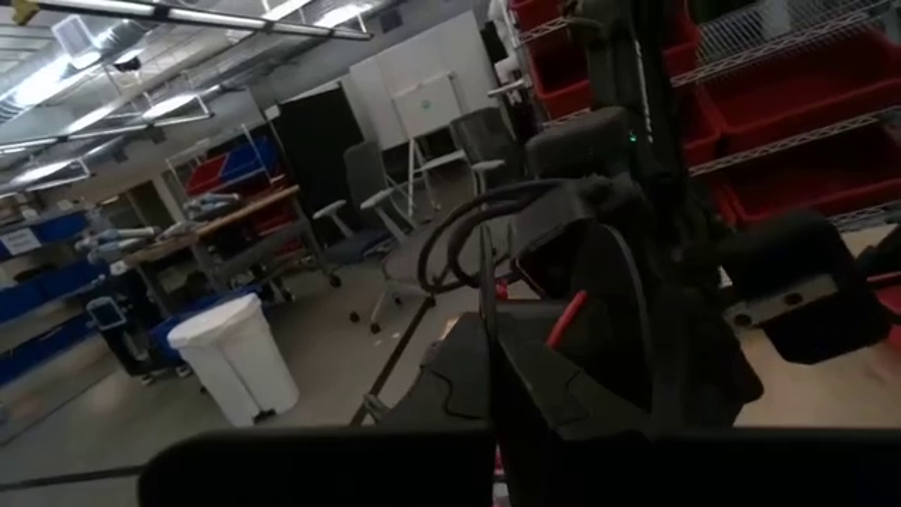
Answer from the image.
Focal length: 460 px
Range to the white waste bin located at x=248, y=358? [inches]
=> about 89.3 inches
